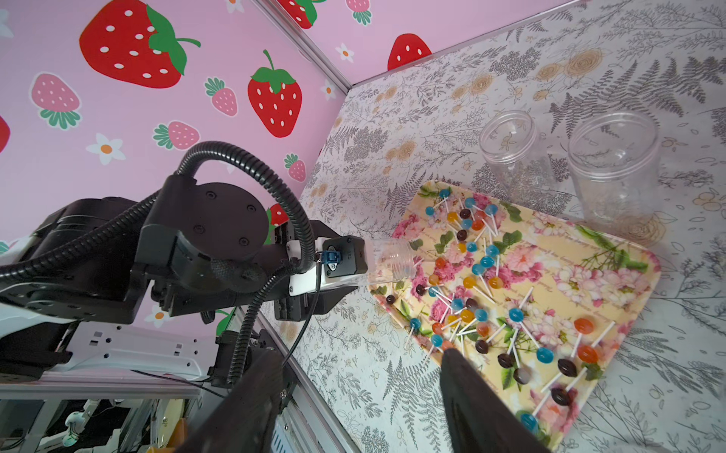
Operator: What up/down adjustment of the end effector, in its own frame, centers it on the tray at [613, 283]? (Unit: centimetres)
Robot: 7.4 centimeters down
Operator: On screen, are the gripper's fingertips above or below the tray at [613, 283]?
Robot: Below
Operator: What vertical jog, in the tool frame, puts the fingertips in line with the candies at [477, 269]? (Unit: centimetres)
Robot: 11.3 centimeters down
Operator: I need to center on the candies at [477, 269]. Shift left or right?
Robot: Right
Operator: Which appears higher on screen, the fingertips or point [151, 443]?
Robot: The fingertips
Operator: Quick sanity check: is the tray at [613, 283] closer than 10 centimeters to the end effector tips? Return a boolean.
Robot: False
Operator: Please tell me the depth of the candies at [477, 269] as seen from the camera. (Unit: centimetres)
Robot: 33.4 centimeters
